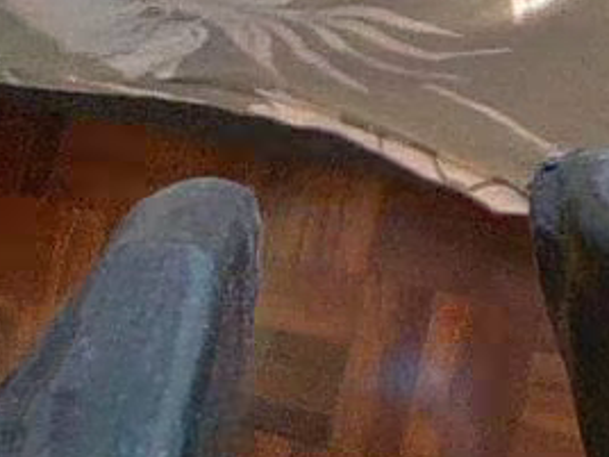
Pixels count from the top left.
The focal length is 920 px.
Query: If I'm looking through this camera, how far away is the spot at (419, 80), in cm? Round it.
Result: 34 centimetres
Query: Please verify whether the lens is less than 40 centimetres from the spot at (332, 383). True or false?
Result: False
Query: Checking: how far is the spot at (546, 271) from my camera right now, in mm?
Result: 104 millimetres
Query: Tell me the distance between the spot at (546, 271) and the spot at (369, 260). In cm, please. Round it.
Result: 58 centimetres
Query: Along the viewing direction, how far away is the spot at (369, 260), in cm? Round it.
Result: 69 centimetres
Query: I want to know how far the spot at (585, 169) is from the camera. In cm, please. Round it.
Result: 9 centimetres
